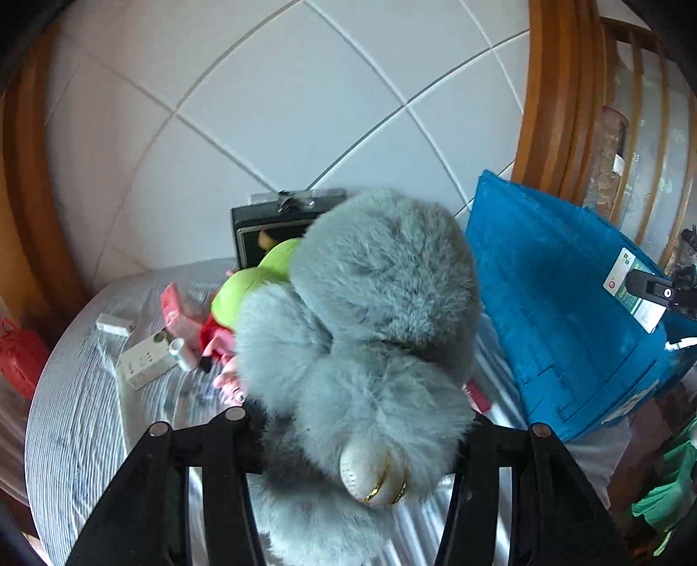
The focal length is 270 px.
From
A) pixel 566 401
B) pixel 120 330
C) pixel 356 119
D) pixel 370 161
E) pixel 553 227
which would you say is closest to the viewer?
pixel 566 401

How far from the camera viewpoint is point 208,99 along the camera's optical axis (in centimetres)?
43.2

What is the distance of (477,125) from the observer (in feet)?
2.121

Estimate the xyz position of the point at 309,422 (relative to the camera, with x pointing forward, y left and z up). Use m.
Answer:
(0.062, 0.010, -0.033)

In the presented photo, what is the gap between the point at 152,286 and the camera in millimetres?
576

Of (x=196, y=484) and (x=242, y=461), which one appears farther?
(x=196, y=484)

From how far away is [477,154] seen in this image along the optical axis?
0.710 meters

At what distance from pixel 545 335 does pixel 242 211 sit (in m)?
0.593

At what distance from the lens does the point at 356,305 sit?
2.64 inches

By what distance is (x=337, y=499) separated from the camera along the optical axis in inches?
2.39

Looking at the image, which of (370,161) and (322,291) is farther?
(370,161)

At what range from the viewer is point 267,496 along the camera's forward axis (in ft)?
0.211

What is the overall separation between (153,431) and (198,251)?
28.22 inches

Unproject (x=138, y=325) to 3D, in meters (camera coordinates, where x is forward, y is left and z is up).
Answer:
(0.457, 0.463, -0.070)

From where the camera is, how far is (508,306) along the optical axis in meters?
0.408

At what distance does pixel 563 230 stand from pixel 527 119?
62.8cm

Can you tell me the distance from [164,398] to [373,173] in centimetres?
71.2

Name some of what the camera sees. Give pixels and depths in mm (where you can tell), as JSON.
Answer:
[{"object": "bench", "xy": [79, 414]}, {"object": "grey plush toy", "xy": [370, 331], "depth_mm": 66}]
